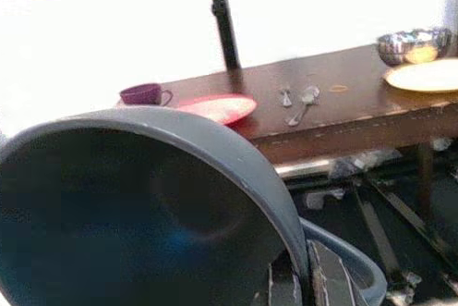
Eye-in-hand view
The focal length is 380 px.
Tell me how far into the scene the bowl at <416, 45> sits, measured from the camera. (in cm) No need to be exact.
76 cm
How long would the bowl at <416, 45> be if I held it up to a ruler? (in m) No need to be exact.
0.14 m
